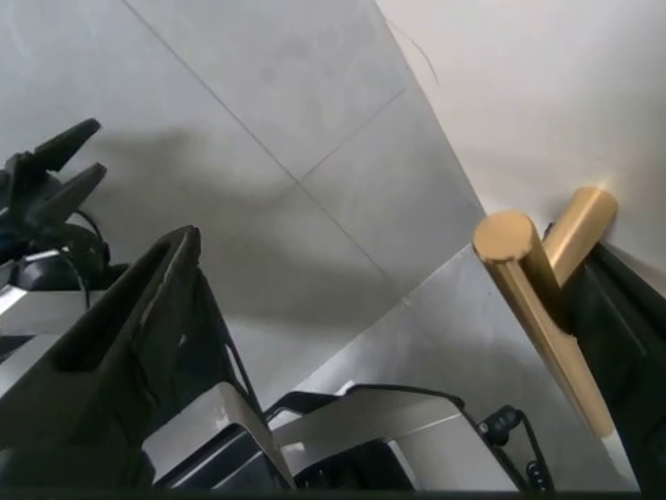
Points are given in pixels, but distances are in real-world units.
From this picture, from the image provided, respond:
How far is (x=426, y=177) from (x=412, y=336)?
299mm

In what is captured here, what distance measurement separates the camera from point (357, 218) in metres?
0.723

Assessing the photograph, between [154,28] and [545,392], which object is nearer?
[154,28]

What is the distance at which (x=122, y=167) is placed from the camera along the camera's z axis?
56.4cm

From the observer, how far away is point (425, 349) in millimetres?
813

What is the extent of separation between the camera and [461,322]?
0.803 meters

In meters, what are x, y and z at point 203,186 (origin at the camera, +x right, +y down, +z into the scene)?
(-0.173, -0.084, 0.612)

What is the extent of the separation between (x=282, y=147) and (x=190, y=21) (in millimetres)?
184

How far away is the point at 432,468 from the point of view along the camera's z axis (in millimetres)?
485

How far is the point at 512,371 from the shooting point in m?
0.721

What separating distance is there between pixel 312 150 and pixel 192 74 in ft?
0.597

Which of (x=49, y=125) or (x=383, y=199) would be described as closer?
(x=49, y=125)

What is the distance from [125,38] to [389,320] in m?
0.627

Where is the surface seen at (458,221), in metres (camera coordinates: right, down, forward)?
(0.222, -0.050, 0.804)

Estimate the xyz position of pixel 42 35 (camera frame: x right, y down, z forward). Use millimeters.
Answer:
(-292, -216, 459)

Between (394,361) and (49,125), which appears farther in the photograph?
(394,361)

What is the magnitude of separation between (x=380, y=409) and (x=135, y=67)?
48.9 centimetres

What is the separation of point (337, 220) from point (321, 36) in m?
0.270

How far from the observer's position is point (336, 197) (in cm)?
68.6

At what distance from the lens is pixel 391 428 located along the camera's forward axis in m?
0.536

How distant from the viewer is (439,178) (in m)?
0.728
